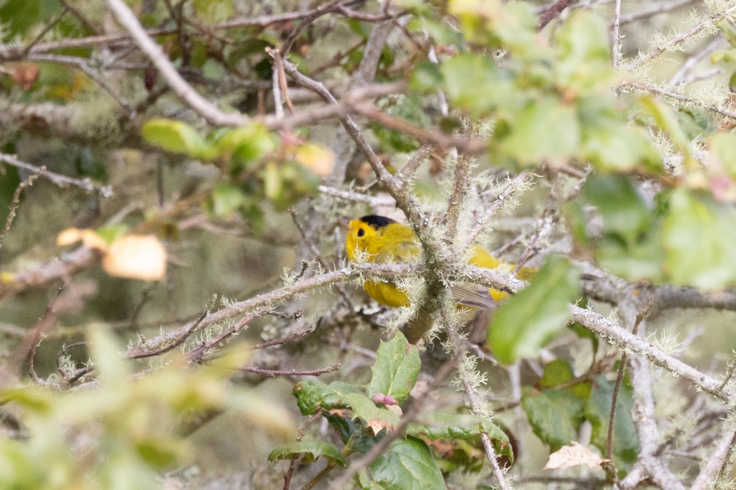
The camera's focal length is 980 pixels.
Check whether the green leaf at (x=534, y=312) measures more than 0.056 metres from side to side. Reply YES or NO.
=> NO
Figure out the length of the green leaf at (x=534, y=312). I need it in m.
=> 0.050 metres
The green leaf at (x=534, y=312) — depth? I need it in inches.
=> 16.3 inches
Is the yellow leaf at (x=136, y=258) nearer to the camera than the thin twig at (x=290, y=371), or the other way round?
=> the yellow leaf
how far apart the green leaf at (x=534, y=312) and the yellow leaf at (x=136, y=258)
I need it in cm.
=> 17.0 centimetres
